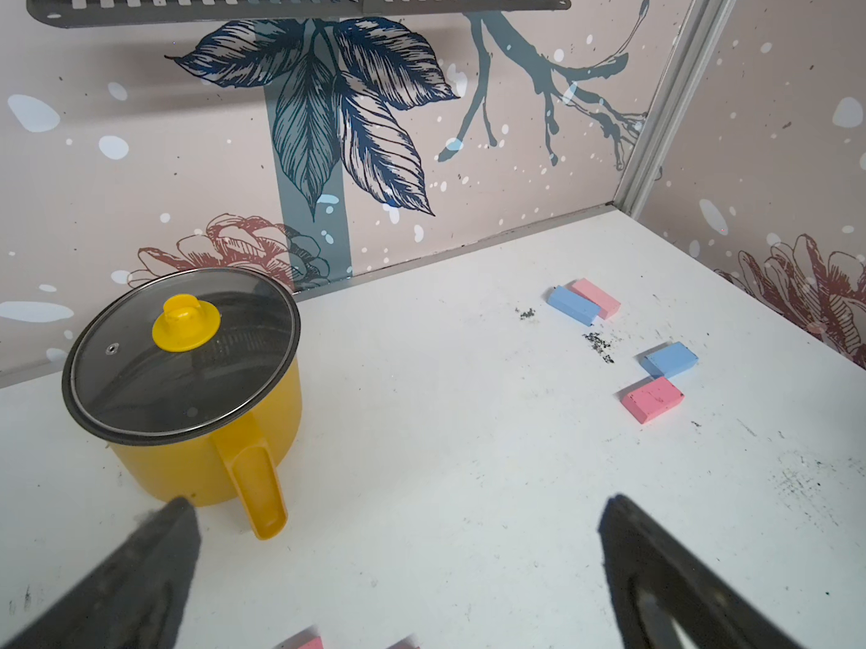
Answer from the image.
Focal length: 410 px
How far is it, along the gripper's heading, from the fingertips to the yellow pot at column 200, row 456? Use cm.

14.6 cm

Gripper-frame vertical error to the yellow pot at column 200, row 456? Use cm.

down 14.8 cm

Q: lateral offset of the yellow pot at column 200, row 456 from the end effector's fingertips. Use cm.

left 13.9 cm

